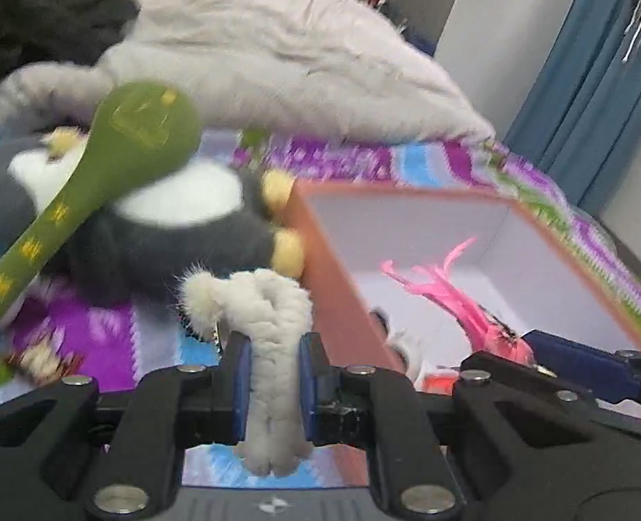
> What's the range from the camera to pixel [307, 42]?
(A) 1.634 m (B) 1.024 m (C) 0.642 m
B
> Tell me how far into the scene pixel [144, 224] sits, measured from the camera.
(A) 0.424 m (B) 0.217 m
A
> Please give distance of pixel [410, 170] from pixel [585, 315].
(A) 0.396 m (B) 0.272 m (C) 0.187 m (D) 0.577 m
A
